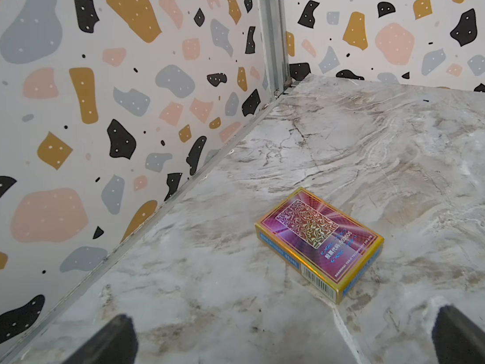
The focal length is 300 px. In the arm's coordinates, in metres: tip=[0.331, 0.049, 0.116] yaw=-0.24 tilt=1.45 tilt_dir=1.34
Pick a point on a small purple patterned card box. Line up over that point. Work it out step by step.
Small purple patterned card box: pixel (329, 247)
Going straight down, the gripper lands: below the picture
Error right in the picture ~ 0.033 m
Error up in the picture ~ 0.103 m
Picture right, in the arm's axes = (cos(yaw), sin(yaw)) = (cos(-0.24), sin(-0.24)) = (0.971, -0.238)
Picture up, in the arm's axes = (-sin(yaw), cos(yaw)) = (0.238, 0.971)
Move = error right * picture right + error up * picture up = 0.033 * (0.971, -0.238) + 0.103 * (0.238, 0.971) = (0.057, 0.092) m
Goal = tip + move = (0.331, 0.049) + (0.057, 0.092) = (0.388, 0.141) m
Length of the move = sqrt(0.057**2 + 0.092**2) = 0.108 m
Already lined up (within 0.02 m)? 0.108 >= 0.02, so no
